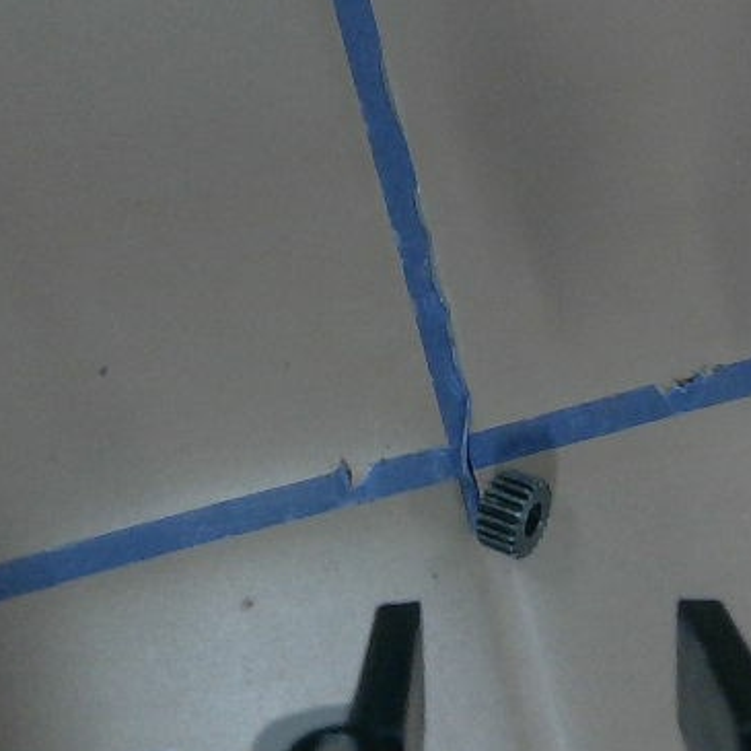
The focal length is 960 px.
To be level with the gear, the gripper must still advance 0.10 meters.
